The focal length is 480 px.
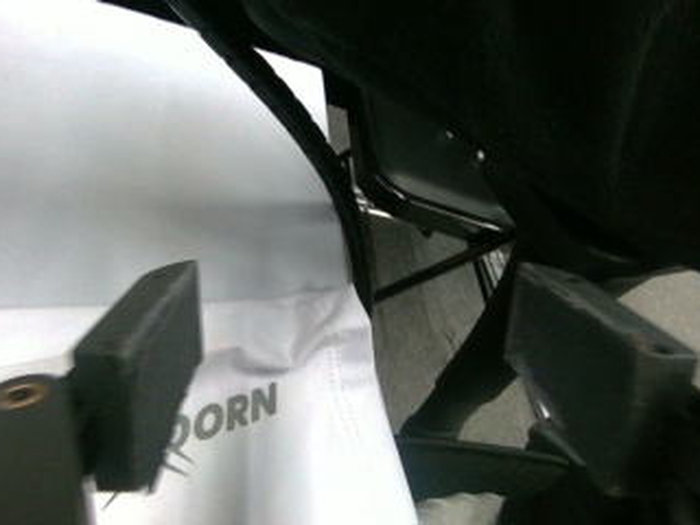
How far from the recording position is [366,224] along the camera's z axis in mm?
1229

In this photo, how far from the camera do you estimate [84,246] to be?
15.0cm

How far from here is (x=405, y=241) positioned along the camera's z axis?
4.067 ft

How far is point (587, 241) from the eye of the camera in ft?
0.629

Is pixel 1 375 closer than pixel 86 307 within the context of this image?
Yes

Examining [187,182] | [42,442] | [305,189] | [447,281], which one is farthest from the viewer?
[447,281]

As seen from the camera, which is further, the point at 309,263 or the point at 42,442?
the point at 309,263

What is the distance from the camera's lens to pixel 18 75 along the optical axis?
0.183 metres

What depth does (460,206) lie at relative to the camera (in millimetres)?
739

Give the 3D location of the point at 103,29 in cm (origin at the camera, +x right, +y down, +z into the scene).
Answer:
(-12.2, -11.6, 22.4)

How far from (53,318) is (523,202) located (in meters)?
0.184

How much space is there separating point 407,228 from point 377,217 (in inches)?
3.47

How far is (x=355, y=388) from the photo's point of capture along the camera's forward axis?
0.511ft

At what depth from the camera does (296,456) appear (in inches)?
5.45

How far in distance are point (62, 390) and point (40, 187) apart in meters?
0.127

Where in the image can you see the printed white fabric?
[289, 460]

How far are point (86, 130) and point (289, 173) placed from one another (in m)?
0.087

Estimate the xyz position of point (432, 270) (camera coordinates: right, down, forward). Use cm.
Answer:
(13.3, 1.3, 79.6)
